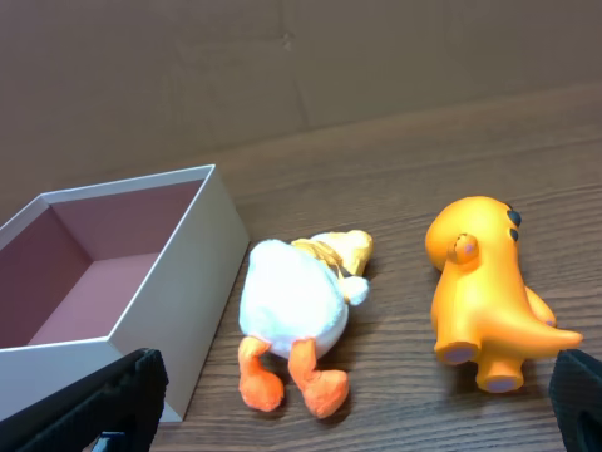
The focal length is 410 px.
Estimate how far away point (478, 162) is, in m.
0.447
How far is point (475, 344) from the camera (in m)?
0.216
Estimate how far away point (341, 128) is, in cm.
59.5
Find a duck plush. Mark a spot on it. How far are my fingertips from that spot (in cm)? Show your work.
Where the fingertips would meet: at (351, 374), depth ~ 9.5 cm
Duck plush: at (304, 281), depth ~ 26.3 cm
Forward = object depth - fingertip depth = 26.3 - 9.5 = 16.8 cm
Right of the fingertips ~ -3.1 cm
Down from the fingertips ~ 0.2 cm
Distance = sqrt(forward**2 + right**2 + down**2) = sqrt(16.8**2 + (-3.1)**2 + 0.2**2) = 17.1 cm
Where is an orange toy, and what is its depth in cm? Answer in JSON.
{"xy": [494, 320], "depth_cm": 21.7}
